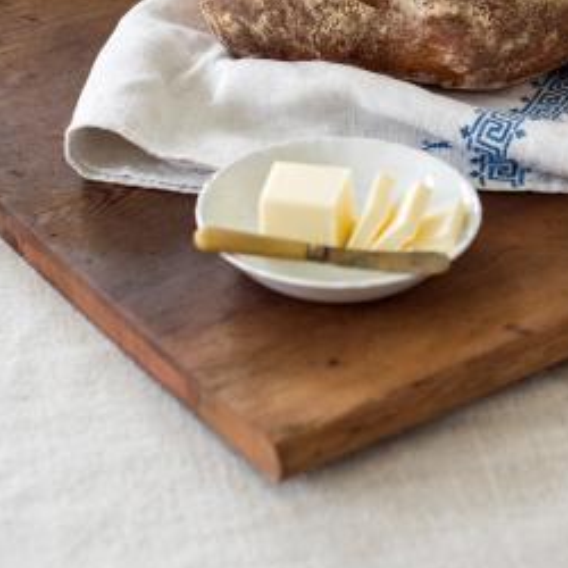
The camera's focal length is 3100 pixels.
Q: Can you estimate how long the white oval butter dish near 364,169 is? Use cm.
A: 14
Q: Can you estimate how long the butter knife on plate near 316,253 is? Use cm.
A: 12
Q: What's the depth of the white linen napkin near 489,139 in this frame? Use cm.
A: 157
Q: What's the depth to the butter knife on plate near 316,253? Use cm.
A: 146
